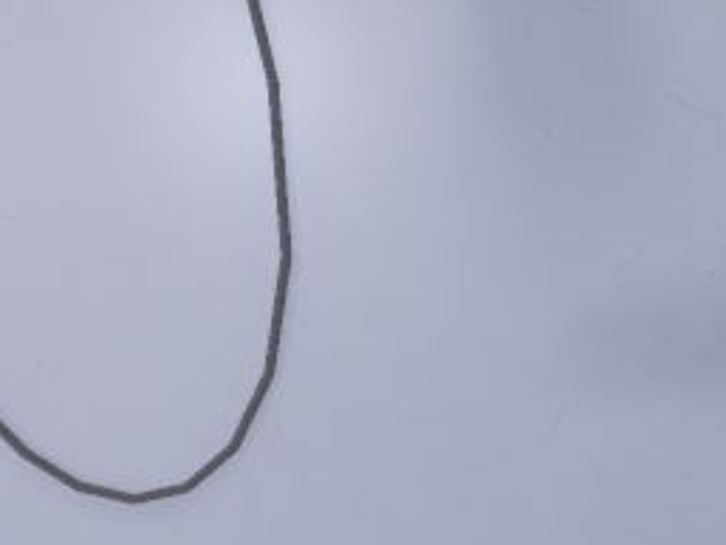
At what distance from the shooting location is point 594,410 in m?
0.285

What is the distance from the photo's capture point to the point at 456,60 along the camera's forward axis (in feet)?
0.859

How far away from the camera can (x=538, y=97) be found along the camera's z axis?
0.265m

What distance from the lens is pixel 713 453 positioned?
0.951 ft

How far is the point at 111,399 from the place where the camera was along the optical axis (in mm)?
279
